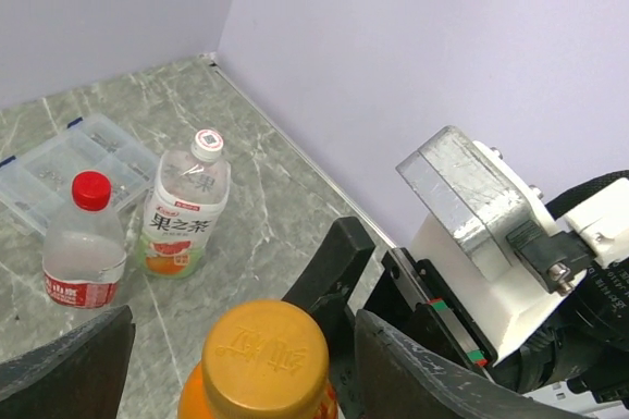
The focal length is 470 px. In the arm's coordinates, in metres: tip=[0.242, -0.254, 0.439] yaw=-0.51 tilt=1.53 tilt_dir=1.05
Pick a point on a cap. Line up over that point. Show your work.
Cap: pixel (264, 350)
Spot straight below the gripper: (241, 321)
Error right in the image ≈ 0.008 m
Error up in the image ≈ -0.009 m
Image right, in the arm's axes = (cos(yaw), sin(yaw)) = (cos(-0.51), sin(-0.51)) = (0.873, -0.488)
Image up, in the arm's axes = (-sin(yaw), cos(yaw)) = (0.488, 0.873)
Move = error right × image right + error up × image up = 0.008 × (0.873, -0.488) + (-0.009) × (0.488, 0.873) = (0.003, -0.012) m
New position = tip + move = (0.242, -0.254) + (0.003, -0.012) = (0.245, -0.266) m
Length of the move = √(0.003² + (-0.012)²) = 0.012 m
Lined up before moving (within 0.02 m)? 0.012 < 0.02, so yes
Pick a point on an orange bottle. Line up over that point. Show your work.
Orange bottle: pixel (258, 399)
Spot straight below the gripper: (241, 321)
Error right in the image ≈ 0.006 m
Error up in the image ≈ -0.025 m
Image right, in the arm's axes = (cos(yaw), sin(yaw)) = (cos(-0.51), sin(-0.51)) = (0.873, -0.488)
Image up, in the arm's axes = (-sin(yaw), cos(yaw)) = (0.488, 0.873)
Move = error right × image right + error up × image up = 0.006 × (0.873, -0.488) + (-0.025) × (0.488, 0.873) = (-0.007, -0.025) m
New position = tip + move = (0.242, -0.254) + (-0.007, -0.025) = (0.235, -0.279) m
Length of the move = √((-0.007)² + (-0.025)²) = 0.026 m
Lined up before moving (within 0.02 m)? 0.026 ≥ 0.02, so no
